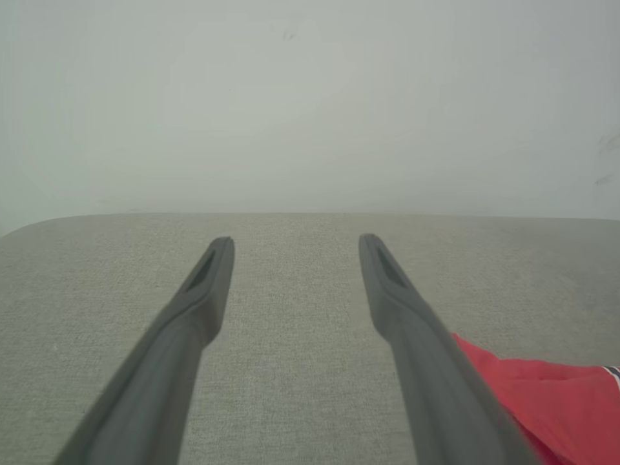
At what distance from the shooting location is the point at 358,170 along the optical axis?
0.657 metres

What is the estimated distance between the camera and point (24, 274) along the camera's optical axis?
32.9cm

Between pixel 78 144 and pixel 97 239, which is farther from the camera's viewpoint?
pixel 78 144

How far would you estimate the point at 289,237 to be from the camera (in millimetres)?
415

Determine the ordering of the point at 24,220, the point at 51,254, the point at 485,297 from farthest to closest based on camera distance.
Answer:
the point at 24,220
the point at 51,254
the point at 485,297

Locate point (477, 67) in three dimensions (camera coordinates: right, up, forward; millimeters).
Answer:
(316, 311, 577)

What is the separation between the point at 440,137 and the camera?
25.12 inches

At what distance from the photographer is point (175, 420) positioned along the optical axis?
64mm

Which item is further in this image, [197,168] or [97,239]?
[197,168]

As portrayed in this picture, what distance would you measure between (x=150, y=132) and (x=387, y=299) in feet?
2.083

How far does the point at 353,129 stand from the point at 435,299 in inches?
15.83

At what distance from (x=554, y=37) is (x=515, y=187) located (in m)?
0.306

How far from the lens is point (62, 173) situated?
61.5cm

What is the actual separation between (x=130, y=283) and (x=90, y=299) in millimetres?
37

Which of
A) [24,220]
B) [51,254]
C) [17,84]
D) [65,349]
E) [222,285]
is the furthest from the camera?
[24,220]

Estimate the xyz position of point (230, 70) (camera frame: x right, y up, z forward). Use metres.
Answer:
(-0.140, 0.285, 0.545)

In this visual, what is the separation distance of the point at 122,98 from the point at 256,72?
247mm

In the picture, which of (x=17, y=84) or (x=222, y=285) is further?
(x=17, y=84)

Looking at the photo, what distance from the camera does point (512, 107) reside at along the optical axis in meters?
0.620

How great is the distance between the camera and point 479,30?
54.5 cm

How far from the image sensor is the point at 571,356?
26.5 centimetres

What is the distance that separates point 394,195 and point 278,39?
0.383 metres

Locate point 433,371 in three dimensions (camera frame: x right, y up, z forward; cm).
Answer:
(2.5, -2.8, 6.4)
